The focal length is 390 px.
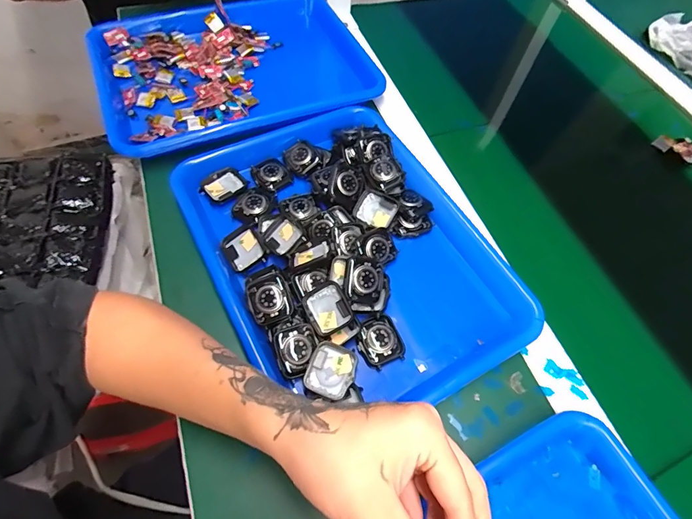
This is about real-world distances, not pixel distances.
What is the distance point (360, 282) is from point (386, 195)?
4.20 inches

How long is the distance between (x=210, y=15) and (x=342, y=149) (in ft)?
0.963

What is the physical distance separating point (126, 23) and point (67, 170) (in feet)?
0.710

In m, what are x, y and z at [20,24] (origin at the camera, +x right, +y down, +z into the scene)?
(-0.804, -0.581, 0.964)

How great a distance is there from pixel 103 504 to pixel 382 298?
0.382 metres

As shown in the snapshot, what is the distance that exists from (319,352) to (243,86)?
0.361m

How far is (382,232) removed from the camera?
38.2 centimetres

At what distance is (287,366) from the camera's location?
1.075 ft

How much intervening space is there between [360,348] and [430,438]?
14.1 cm

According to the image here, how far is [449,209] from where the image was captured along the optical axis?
0.412 meters

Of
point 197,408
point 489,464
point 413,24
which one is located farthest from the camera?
point 413,24

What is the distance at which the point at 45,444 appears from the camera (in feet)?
1.004

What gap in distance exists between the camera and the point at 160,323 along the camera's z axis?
0.966 feet

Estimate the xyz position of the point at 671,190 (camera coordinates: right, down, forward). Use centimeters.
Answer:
(108.8, -23.0, 128.8)

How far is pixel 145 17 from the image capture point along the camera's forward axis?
53.1 centimetres

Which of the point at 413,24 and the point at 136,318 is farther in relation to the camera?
the point at 413,24

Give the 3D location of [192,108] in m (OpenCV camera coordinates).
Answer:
(-0.186, -0.184, 0.473)

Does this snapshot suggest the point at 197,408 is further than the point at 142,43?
No

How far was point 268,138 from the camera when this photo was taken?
44.1 centimetres

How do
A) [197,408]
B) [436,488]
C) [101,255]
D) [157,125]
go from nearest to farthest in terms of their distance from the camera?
[436,488]
[197,408]
[157,125]
[101,255]

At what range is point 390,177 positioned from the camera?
1.343 feet

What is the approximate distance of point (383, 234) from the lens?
0.382 m

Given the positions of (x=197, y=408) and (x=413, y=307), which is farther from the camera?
(x=413, y=307)
